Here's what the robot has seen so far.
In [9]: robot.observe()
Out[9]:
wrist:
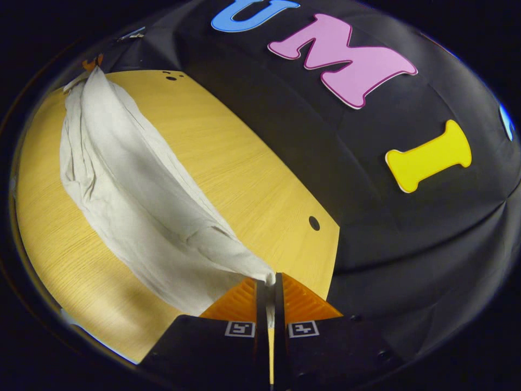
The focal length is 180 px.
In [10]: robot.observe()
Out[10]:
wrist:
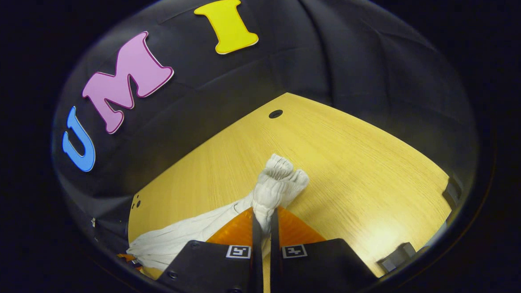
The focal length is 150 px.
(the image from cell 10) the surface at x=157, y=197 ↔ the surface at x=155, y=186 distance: 4.4 inches.
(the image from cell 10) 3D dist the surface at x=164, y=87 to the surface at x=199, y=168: 13.8 inches.
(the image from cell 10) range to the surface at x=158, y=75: 12.8 inches.
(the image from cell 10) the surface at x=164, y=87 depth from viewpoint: 14.5 inches.
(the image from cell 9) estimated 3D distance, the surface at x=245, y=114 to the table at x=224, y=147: 7.4 inches.
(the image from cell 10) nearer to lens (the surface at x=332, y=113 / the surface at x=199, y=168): The surface at x=332, y=113.
